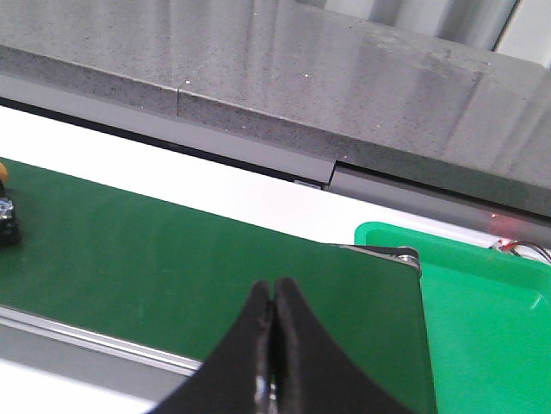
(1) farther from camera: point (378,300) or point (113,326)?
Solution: Looks like point (378,300).
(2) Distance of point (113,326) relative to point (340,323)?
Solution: I'd say 169 mm.
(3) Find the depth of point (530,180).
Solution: 536 mm from the camera.
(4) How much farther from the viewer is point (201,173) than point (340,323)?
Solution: Depth difference is 235 mm.
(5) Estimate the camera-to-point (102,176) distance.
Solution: 523 mm from the camera.
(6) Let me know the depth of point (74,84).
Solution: 556 mm.
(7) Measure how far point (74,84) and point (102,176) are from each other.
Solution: Looks like 134 mm.
